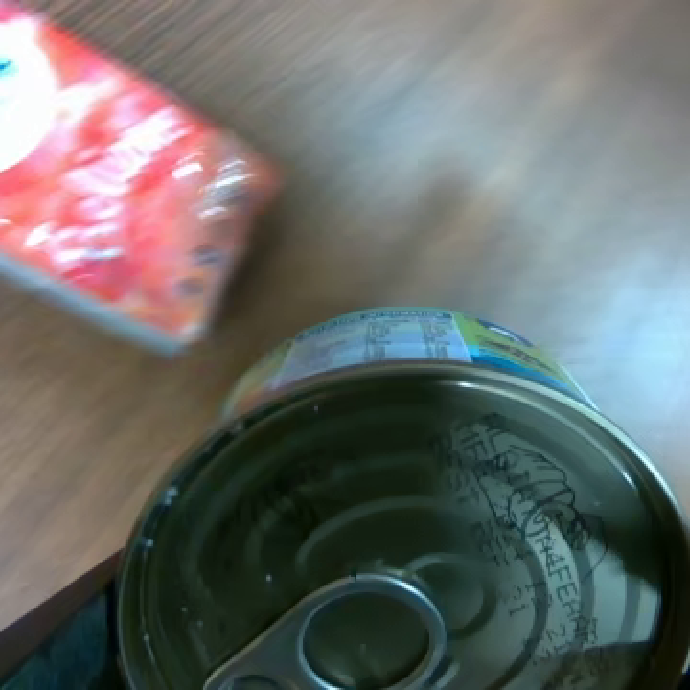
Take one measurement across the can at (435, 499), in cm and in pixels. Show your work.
Physical span: about 6.1 cm
Edge pixels: (152, 499), (673, 499)
Apparent span = 673 - 152 = 521 px
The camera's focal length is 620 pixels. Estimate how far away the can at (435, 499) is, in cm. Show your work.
Distance = focal length * physical span / apparent span = 620 * 6.1 / 521 = 7.3 cm
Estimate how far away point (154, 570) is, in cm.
7.2
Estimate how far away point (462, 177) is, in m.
0.22
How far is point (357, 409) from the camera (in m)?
0.07
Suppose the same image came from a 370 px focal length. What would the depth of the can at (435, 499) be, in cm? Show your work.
Distance = focal length * physical span / apparent span = 370 * 6.1 / 521 = 4.3 cm
